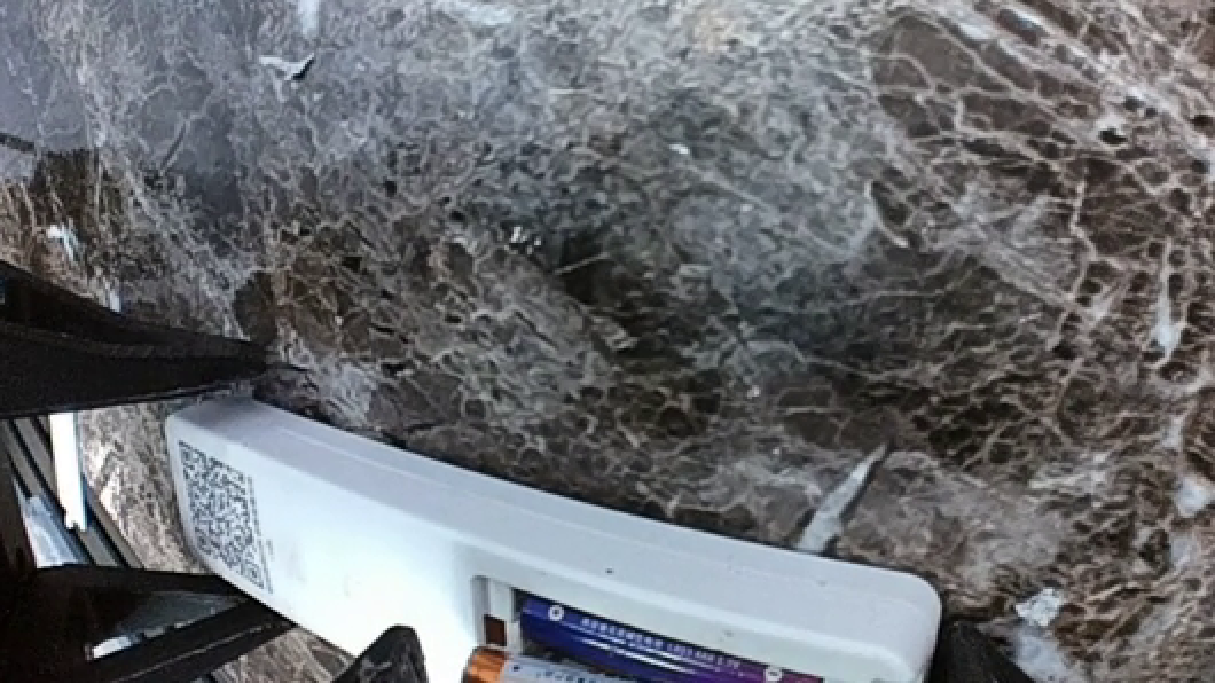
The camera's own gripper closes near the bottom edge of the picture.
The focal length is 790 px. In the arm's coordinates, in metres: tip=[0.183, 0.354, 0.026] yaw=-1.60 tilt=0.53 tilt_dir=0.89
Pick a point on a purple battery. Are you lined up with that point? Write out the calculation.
Purple battery: at (601, 642)
Going straight down, the gripper lands at: (678, 670)
Error right in the image ≈ -0.009 m
Error up in the image ≈ 0.004 m
Image right, in the arm's axes = (cos(yaw), sin(yaw)) = (cos(-1.60), sin(-1.60)) = (-0.029, -1.000)
Image up, in the arm's axes = (-sin(yaw), cos(yaw)) = (1.000, -0.029)
Move = error right · image right + error up · image up = -0.009 · (-0.029, -1.000) + 0.004 · (1.000, -0.029) = (0.004, 0.009) m
Goal = tip + move = (0.183, 0.354) + (0.004, 0.009) = (0.187, 0.363) m
Length of the move = √(0.004² + 0.009²) = 0.010 m
Lined up (within 0.02 m)? 0.010 < 0.02, so yes
